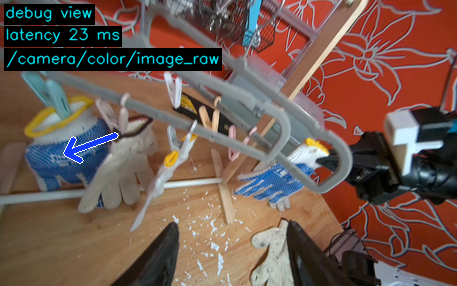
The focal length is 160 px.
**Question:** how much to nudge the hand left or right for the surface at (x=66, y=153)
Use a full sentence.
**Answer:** The horizontal offset in the image from the tool tip to the surface at (x=66, y=153) is 233 mm to the left.

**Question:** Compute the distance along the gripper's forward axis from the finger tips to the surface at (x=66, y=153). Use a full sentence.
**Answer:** Along the gripper's pointing direction, the surface at (x=66, y=153) lies ahead of the fingertips by 131 mm.

